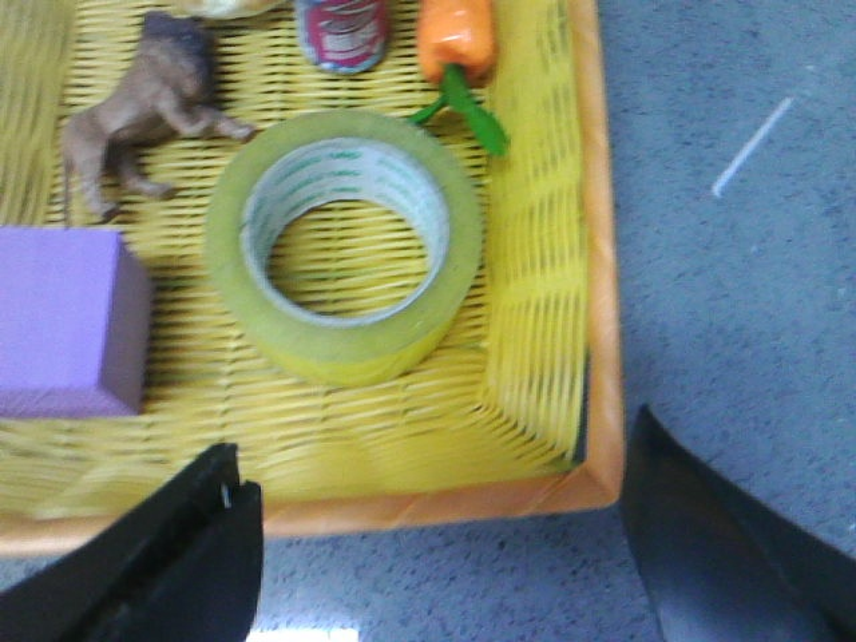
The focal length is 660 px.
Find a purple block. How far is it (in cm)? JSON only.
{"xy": [75, 293], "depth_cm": 23.7}
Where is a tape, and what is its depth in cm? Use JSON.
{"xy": [310, 161], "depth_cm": 28.4}
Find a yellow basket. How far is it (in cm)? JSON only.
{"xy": [471, 438], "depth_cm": 27.2}
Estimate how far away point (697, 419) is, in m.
0.309
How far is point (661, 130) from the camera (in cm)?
36.2
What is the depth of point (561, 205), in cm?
28.2
